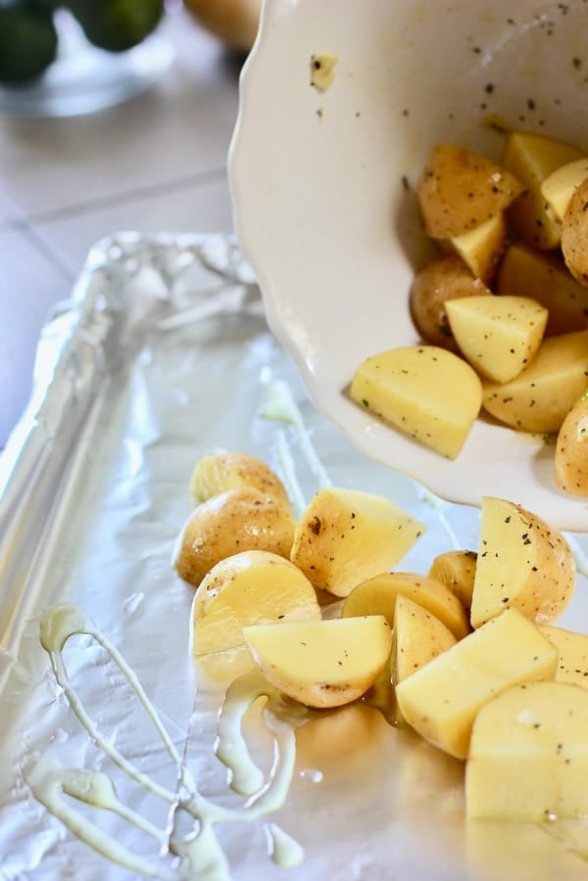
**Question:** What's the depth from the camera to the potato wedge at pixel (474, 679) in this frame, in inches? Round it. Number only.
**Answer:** 17

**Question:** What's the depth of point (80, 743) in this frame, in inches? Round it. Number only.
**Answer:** 18

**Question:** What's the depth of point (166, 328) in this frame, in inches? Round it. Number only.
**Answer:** 25

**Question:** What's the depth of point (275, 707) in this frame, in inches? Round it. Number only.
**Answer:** 18

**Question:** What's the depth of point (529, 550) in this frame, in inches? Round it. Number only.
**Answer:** 18

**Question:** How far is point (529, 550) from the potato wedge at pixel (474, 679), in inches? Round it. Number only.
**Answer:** 2

